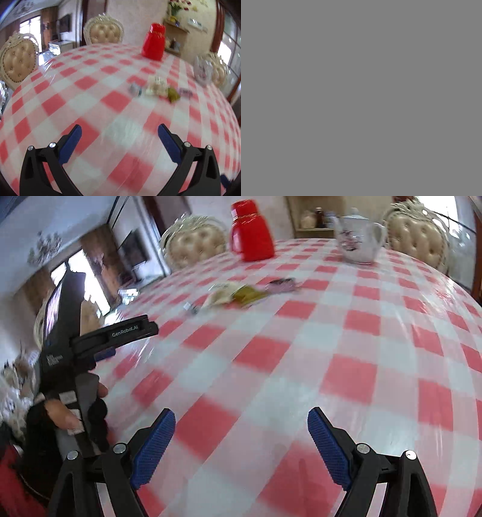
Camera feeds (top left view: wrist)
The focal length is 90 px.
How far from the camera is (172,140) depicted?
0.244 feet

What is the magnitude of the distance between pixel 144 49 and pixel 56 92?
49.5 centimetres

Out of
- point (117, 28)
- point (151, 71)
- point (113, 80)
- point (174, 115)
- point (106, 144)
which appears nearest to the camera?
point (106, 144)

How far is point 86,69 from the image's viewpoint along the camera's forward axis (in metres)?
0.317

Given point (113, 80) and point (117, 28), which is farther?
point (117, 28)

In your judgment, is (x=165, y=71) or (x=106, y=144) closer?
(x=106, y=144)

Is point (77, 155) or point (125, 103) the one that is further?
point (125, 103)

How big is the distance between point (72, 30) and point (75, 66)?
283.1 centimetres

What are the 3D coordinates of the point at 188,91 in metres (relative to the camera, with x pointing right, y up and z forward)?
(0.240, 0.028, 0.263)

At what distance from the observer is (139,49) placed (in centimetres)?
65.5

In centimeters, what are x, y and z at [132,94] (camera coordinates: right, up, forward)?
(3.2, 1.3, 24.5)

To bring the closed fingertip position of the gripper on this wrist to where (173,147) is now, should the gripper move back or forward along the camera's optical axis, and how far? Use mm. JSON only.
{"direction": "back", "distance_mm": 62}

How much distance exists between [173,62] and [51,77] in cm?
71.6

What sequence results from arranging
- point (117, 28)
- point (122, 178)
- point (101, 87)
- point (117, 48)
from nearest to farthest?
point (122, 178), point (101, 87), point (117, 48), point (117, 28)

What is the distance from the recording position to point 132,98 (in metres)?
0.233

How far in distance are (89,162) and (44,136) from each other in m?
0.102

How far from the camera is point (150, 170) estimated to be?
11.4cm

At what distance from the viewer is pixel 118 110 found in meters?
0.200

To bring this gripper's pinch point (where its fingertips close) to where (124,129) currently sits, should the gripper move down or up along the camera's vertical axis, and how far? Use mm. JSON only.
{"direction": "down", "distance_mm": 22}

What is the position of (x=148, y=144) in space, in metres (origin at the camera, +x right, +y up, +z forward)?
(0.051, -0.083, 0.150)

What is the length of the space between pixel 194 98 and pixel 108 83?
0.334 metres

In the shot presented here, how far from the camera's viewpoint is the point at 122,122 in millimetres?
179

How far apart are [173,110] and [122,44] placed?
0.746 meters

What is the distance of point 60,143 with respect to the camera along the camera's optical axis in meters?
0.067

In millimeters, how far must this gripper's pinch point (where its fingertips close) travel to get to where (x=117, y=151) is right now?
52

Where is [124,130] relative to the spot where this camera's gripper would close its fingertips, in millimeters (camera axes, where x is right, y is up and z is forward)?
(8, -24, 36)

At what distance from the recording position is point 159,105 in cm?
22.8
